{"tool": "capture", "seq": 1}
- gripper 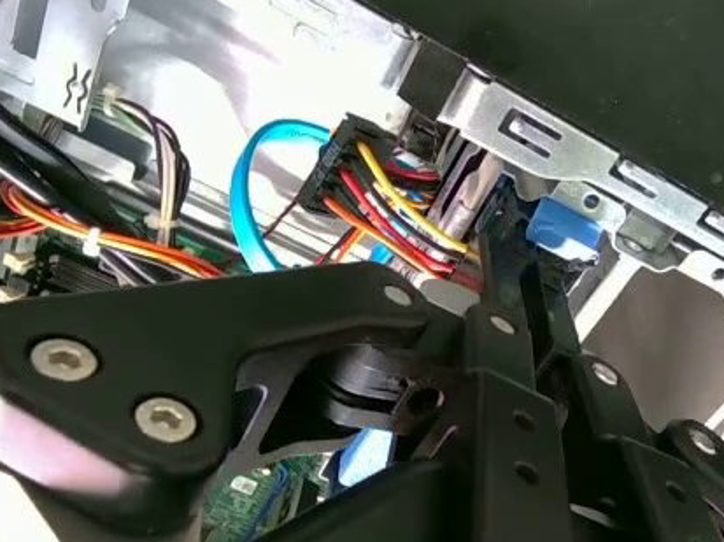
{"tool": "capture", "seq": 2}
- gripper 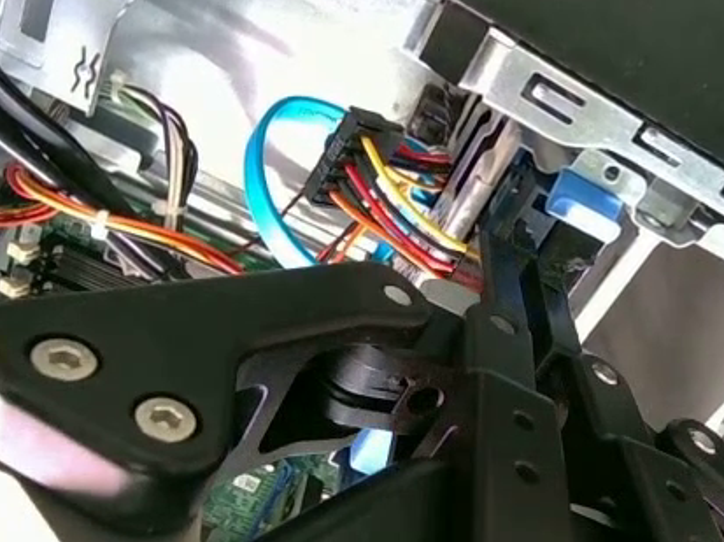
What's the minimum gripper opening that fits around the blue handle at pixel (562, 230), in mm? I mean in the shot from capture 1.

About 10 millimetres across.

